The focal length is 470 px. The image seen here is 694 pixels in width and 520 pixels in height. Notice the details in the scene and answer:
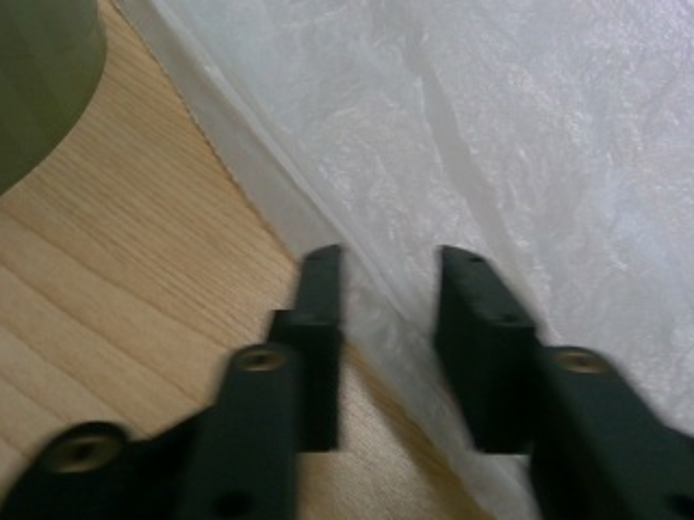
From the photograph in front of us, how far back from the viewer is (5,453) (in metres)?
0.097

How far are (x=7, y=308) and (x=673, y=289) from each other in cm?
16.3

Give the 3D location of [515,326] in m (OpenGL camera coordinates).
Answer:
(0.025, -0.010, -0.070)

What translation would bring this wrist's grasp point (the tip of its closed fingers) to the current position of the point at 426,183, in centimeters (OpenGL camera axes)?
(1.3, 2.8, -2.1)

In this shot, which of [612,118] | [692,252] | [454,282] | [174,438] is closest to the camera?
[174,438]

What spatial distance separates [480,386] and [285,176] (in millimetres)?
85

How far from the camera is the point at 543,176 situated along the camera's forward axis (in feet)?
0.442

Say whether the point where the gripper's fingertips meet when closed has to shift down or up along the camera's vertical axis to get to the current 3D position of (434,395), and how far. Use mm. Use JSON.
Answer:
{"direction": "down", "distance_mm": 21}

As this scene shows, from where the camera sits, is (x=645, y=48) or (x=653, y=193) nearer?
(x=653, y=193)

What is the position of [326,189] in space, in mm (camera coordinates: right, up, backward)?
(-6, 20, -132)

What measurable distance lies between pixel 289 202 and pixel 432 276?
1.92 inches

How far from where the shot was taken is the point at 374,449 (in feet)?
0.322

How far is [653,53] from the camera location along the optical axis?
0.539 feet

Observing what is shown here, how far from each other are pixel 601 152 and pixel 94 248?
14.6cm

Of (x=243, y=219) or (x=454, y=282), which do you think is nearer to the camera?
(x=454, y=282)

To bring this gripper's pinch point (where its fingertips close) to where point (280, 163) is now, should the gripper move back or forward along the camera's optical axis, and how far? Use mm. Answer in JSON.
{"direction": "forward", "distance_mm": 25}

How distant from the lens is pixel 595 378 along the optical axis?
0.211 ft

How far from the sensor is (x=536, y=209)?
0.422ft

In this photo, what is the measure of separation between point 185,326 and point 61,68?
0.289 feet

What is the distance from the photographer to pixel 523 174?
13.5 centimetres

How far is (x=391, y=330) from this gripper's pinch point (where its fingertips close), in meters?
0.020

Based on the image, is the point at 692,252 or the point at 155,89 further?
the point at 155,89

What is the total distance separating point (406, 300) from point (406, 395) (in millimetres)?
21

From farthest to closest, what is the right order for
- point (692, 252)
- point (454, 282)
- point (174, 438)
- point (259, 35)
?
point (259, 35)
point (692, 252)
point (454, 282)
point (174, 438)

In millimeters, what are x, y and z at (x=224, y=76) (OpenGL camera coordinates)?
(-41, 61, -157)

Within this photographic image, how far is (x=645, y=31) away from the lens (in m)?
0.170

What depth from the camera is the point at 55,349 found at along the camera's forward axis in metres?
0.108
